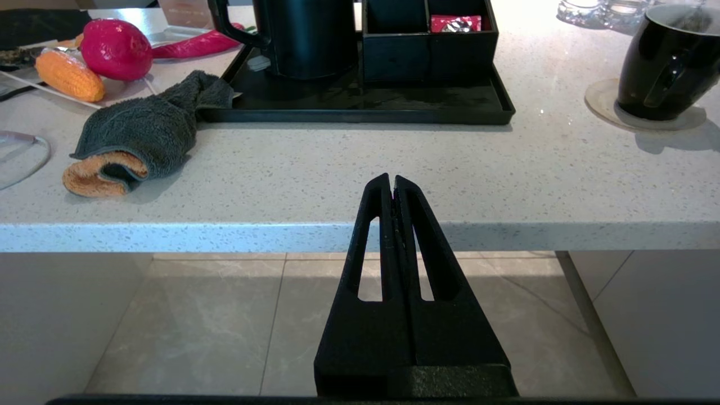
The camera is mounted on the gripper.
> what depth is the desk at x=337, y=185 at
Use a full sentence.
The distance between the camera and the desk at x=337, y=185 comes out to 13.9in.
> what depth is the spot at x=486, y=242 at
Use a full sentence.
The distance between the camera and the spot at x=486, y=242 comes out to 12.8in.
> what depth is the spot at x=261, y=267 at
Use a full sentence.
The distance between the camera and the spot at x=261, y=267 comes out to 57.6in.
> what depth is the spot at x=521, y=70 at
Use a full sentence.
The distance between the camera and the spot at x=521, y=70 comes out to 19.8in.
